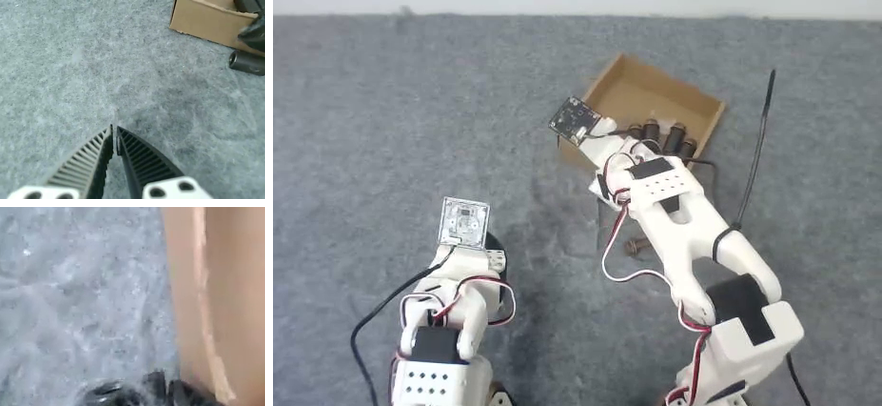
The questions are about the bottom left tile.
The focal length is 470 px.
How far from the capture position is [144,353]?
153mm

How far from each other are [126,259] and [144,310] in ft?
0.057

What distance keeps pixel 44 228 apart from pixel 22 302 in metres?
0.024

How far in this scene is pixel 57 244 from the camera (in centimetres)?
15.2

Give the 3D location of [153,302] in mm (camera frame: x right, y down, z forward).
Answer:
(7, -2, 155)

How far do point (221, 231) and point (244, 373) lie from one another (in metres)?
0.049

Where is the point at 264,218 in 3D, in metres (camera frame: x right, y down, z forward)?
(0.046, -0.031, 0.158)

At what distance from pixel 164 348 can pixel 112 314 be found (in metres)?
0.021

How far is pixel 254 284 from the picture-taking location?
0.517ft

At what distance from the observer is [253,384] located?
0.157 meters

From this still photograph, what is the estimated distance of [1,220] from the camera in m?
0.151

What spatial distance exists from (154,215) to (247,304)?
43 millimetres

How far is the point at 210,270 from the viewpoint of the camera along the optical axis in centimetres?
15.6

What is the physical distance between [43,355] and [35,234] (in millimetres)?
37

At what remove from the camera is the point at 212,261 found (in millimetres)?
156

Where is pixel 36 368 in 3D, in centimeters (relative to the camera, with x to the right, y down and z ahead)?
(-2.9, 1.9, 15.0)

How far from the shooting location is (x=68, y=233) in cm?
15.2

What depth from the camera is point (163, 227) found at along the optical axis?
15.5cm
